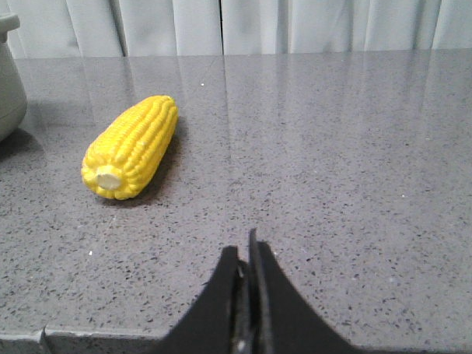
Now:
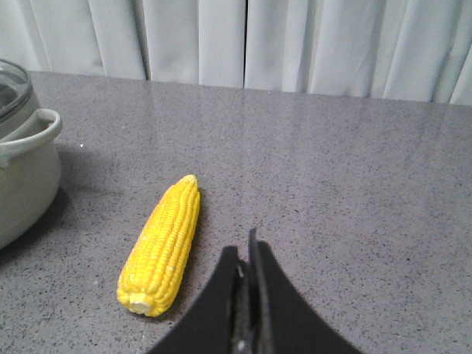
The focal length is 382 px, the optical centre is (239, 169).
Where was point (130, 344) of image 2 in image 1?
[98, 225]
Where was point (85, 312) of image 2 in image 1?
[48, 206]
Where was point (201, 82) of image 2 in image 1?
[179, 53]
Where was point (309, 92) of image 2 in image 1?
[290, 52]
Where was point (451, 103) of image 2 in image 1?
[433, 48]
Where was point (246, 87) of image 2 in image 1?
[226, 54]
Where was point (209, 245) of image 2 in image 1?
[189, 152]
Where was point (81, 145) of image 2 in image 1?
[53, 99]
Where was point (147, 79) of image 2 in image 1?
[124, 56]
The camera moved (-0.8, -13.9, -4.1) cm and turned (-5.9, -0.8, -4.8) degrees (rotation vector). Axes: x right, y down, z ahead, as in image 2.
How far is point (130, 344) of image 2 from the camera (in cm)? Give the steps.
Match in image 1: (98, 225)
Lens distortion: small
With the camera's turn undone = (98, 225) rotated by (5.9, 0.8, 4.8) degrees = (103, 174)
Disparity in y = 174 − 344 = -170 px
Pixels from centre = 174 − 169 = 5 px
Depth = (focal length × move down − pixels from centre × move ahead) / disparity = (382 × (-13.9) − 5 × (-4.1)) / (-170) = (-5309.8 − (-20.5)) / (-170) = -5289.3 / (-170) = 31.1 cm
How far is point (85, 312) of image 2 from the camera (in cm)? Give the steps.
Match in image 1: (48, 206)
Lens distortion: small
With the camera's turn undone = (48, 206) rotated by (5.9, 0.8, 4.8) degrees = (54, 151)
Disparity in y = 151 − 312 = -161 px
Pixels from centre = 151 − 169 = -18 px
Depth = (focal length × move down − pixels from centre × move ahead) / disparity = (382 × (-13.9) − (-18) × (-4.1)) / (-161) = (-5309.8 − 73.8) / (-161) = -5383.6 / (-161) = 33.4 cm
